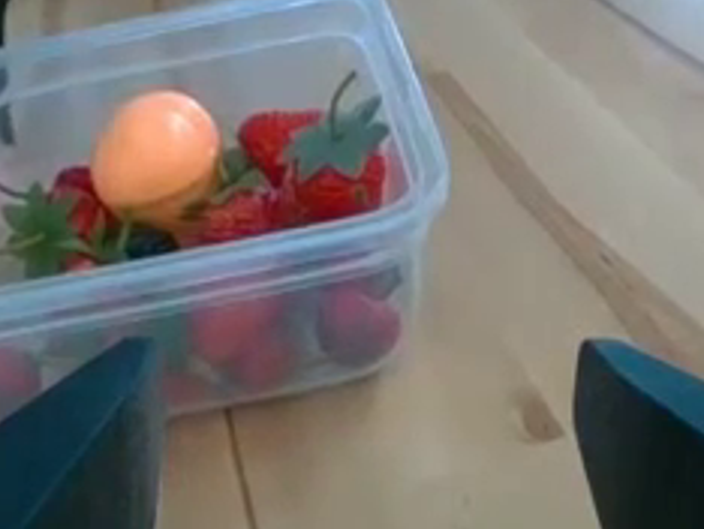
| grip width for the round fruit | 4cm |
| depth reading for the round fruit | 30cm |
